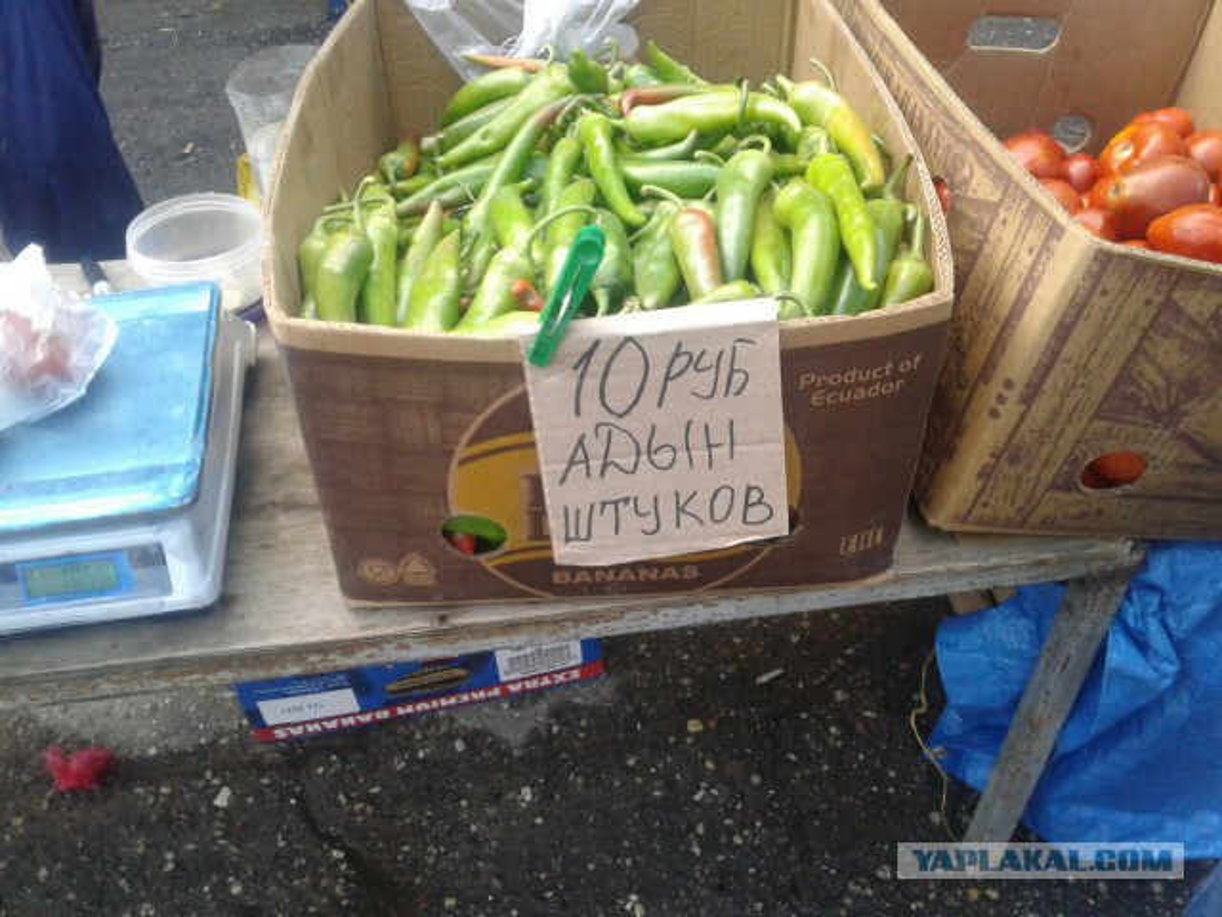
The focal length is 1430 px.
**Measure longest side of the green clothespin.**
around 84 mm

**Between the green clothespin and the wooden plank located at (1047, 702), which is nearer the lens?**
the green clothespin

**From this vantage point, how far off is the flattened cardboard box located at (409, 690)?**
around 1391 mm

